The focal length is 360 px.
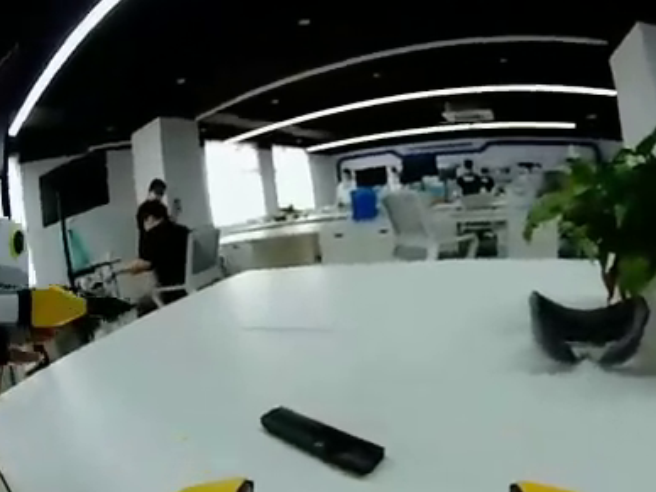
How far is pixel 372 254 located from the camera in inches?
108.36

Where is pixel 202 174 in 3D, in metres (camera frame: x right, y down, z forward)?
(-1.544, -0.908, 4.148)

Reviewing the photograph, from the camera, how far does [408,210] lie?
7.197ft

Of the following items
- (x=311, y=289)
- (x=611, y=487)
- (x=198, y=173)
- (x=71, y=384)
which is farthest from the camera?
(x=198, y=173)

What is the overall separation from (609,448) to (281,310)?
711 mm

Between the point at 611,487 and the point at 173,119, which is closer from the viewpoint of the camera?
the point at 611,487

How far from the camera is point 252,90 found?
3.73 metres

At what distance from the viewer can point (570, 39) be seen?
8.172 feet

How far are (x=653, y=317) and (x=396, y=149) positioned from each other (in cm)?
534.7

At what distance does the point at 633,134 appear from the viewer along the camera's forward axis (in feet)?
7.07

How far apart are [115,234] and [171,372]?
4.08m

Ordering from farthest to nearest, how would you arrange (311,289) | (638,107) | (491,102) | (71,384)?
(491,102), (638,107), (311,289), (71,384)

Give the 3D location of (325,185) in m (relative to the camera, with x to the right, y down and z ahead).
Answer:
(-0.054, -0.973, 5.650)

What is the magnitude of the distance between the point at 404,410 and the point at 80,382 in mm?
620

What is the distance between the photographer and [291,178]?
5.53 meters

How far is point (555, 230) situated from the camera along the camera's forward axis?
2244 millimetres

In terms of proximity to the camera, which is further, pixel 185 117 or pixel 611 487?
pixel 185 117

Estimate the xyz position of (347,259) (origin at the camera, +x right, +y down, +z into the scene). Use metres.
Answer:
(0.158, 0.111, 2.920)

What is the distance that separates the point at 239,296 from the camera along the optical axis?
1.04 m

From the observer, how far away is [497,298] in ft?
2.23

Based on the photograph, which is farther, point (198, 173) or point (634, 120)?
point (198, 173)

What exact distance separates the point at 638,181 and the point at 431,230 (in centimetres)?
183.7

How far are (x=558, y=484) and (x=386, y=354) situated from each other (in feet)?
1.07
